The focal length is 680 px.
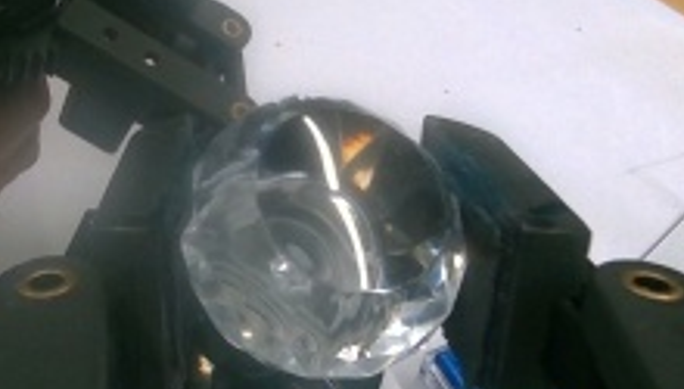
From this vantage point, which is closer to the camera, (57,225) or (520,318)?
(520,318)

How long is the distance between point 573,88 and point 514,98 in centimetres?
3.8

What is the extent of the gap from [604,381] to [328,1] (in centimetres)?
37.3

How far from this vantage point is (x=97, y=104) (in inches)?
6.12

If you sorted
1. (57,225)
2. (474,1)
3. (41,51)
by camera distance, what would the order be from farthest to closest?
(474,1), (57,225), (41,51)

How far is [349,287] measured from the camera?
0.263 feet

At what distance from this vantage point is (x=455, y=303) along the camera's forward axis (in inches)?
3.55

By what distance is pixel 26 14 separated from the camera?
0.417 feet

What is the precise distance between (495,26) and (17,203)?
0.29 metres

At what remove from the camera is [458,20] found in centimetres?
41.9

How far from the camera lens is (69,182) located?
0.28m

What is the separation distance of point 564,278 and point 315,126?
0.112 ft

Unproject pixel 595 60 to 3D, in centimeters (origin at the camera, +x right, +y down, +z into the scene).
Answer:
(14.4, -7.8, 40.6)

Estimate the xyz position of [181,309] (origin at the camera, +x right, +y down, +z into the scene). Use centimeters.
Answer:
(-2.0, 1.4, 8.4)

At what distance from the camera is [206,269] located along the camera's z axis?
8.1cm

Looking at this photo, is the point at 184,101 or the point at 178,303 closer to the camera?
the point at 178,303

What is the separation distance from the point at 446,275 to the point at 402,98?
27.5 centimetres

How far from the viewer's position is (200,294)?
8.1cm

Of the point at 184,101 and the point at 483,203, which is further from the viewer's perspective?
the point at 184,101

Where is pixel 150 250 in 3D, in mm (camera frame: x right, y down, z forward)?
(-21, 6, 73)

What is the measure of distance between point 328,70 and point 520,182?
283mm

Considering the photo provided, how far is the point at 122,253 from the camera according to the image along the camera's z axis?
72 mm

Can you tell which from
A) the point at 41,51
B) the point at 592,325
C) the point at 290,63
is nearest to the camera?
the point at 592,325
